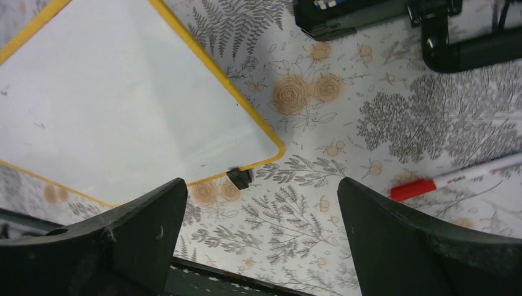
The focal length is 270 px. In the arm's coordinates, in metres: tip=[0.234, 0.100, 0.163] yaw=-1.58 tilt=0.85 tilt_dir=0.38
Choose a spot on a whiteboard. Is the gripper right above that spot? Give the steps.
Whiteboard: at (124, 119)
Spot straight below the gripper: (321, 153)
Offset right in the image ≈ -0.153 m
Offset up in the image ≈ 0.038 m
Image right, in the arm's axes = (cos(yaw), sin(yaw)) = (cos(-1.58), sin(-1.58)) = (-0.009, -1.000)
Image up, in the arm's axes = (-sin(yaw), cos(yaw)) = (1.000, -0.009)
Move = offset right · image right + offset up · image up = -0.153 · (-0.009, -1.000) + 0.038 · (1.000, -0.009) = (0.039, 0.153) m
Goal = tip + move = (0.234, 0.100) + (0.039, 0.153) = (0.273, 0.253) m
Length of the move = √(0.039² + 0.153²) = 0.158 m
Lined up (within 0.02 m)? 0.158 ≥ 0.02, so no
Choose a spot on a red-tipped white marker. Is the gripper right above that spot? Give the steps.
Red-tipped white marker: at (421, 186)
Spot straight below the gripper: (321, 153)
Offset right in the image ≈ 0.096 m
Offset up in the image ≈ -0.026 m
Image right, in the arm's axes = (cos(yaw), sin(yaw)) = (cos(-1.58), sin(-1.58)) = (-0.009, -1.000)
Image up, in the arm's axes = (-sin(yaw), cos(yaw)) = (1.000, -0.009)
Move = offset right · image right + offset up · image up = 0.096 · (-0.009, -1.000) + (-0.026) · (1.000, -0.009) = (-0.027, -0.096) m
Goal = tip + move = (0.234, 0.100) + (-0.027, -0.096) = (0.207, 0.004) m
Length of the move = √((-0.027)² + (-0.096)²) = 0.100 m
Lined up (within 0.02 m)? 0.100 ≥ 0.02, so no
